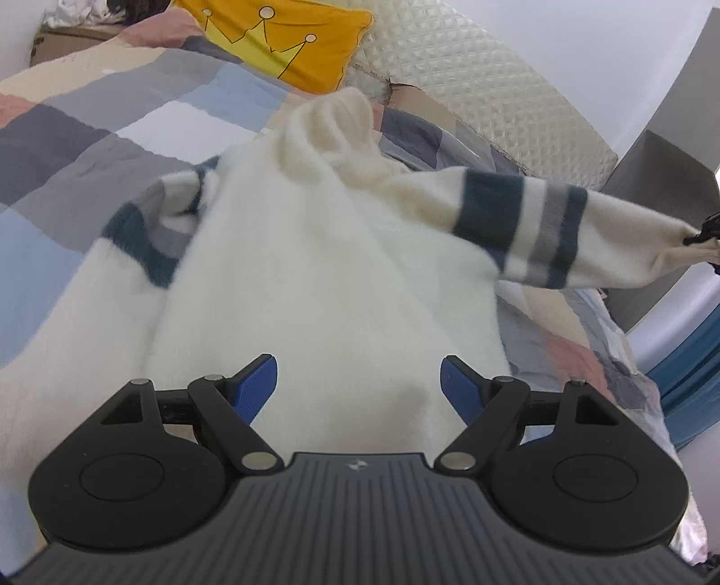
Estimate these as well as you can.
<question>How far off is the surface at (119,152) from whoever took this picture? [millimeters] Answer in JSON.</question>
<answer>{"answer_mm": 317}</answer>
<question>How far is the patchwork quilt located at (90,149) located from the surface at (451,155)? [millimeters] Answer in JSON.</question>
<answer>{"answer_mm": 810}</answer>
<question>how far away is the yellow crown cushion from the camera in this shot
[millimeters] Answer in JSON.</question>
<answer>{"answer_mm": 760}</answer>
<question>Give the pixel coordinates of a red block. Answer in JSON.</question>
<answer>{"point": null}</answer>
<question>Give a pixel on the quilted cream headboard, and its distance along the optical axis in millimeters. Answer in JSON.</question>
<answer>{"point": [473, 85], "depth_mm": 1004}</answer>
